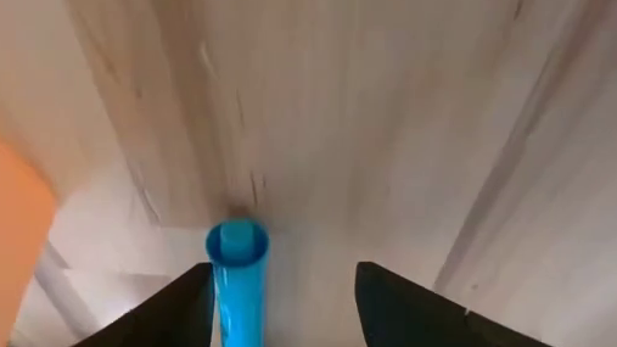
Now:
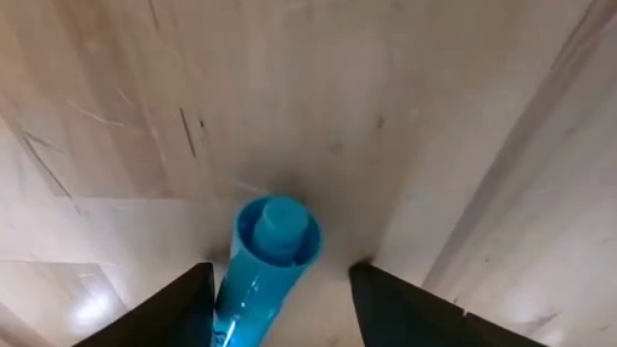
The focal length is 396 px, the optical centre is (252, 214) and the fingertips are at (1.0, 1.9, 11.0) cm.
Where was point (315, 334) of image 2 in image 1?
[339, 344]
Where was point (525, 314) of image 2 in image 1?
[522, 325]
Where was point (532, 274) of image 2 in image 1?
[526, 288]
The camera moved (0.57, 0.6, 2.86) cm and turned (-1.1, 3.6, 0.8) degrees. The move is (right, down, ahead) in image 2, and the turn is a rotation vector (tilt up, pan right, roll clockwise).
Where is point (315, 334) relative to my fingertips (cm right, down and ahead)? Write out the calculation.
Match in image 1: (339, 344)
Lens distortion: small
Corrected for the turn = (339, 344) rotated by (1.1, -3.6, -0.8) degrees = (315, 333)
Shift in y = 333 − 334 = -1 px, too small to triangulate
Depth by eye ≈ 13.6 cm
Right of the camera = (x − centre x) × depth / focal length = (315 − 252) × 13.6 / 396 = 2.2 cm
Down from the camera = (y − centre y) × depth / focal length = (334 − 214) × 13.6 / 396 = 4.1 cm
Offset = (right, down, depth) − fingertips = (2.2, 4.1, 13.6) − (1.0, 1.9, 11.0) = (1.2, 2.2, 2.6) cm
Would closing now pinch that exact spot? no
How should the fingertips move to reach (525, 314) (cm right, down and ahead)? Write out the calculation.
Match in image 1: (522, 325)
Lens distortion: small
Corrected for the turn = (522, 325) rotated by (1.1, -3.6, -0.8) degrees = (487, 309)
Shift in x = 487 − 525 = -38 px
Pixels from centre = 487 − 252 = 235 px
Depth = (focal length × move right − pixels from centre × move ahead) / shift = (396 × 0.57 − 235 × 2.86) / (-38) = (225.72 − 672.1) / (-38) = -446.38 / (-38) = 11.7 cm
Right of the camera = (x − centre x) × depth / focal length = (525 − 252) × 11.7 / 396 = 8.1 cm
Down from the camera = (y − centre y) × depth / focal length = (314 − 214) × 11.7 / 396 = 3.0 cm
Offset = (right, down, depth) − fingertips = (8.1, 3.0, 11.7) − (1.0, 1.9, 11.0) = (7.1, 1.1, 0.7) cm
Would closing now pinch that exact spot? no
